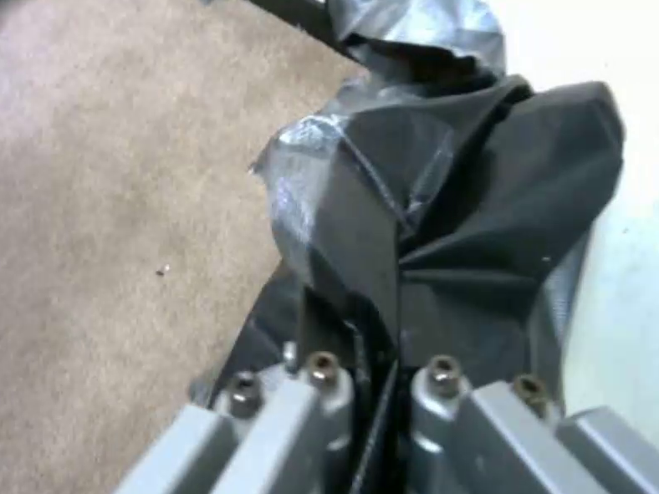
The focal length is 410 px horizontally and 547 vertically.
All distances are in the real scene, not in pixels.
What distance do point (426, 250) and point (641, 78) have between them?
39.8 centimetres

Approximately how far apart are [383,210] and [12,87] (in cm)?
86.9

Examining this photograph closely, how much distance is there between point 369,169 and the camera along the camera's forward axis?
5.38 inches

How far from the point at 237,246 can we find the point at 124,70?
0.391m

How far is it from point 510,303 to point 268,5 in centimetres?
71.1

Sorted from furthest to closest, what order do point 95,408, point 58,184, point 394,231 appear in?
point 58,184, point 95,408, point 394,231

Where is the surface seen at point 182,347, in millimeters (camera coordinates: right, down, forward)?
(-173, 89, 478)

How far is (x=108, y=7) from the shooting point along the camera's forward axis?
2.679 ft

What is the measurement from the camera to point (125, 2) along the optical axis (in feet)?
2.685

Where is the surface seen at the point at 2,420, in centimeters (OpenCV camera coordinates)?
(-37.9, 15.1, 46.8)

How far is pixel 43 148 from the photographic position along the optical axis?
2.149 ft

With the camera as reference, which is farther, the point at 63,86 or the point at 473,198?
the point at 63,86

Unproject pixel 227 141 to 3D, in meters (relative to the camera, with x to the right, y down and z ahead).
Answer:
(-0.152, -0.118, 0.610)

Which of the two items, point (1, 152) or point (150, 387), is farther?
point (1, 152)

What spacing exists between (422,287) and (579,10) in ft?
1.283

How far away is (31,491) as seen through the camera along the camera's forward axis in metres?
0.431

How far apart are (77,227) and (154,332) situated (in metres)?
0.192

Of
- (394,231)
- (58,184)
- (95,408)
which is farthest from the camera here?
(58,184)

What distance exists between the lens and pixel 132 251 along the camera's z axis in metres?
0.545

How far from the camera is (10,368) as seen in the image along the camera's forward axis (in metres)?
0.496

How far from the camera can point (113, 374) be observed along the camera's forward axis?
0.477 metres

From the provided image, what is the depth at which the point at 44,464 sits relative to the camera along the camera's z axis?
1.447 feet

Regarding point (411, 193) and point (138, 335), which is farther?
point (138, 335)
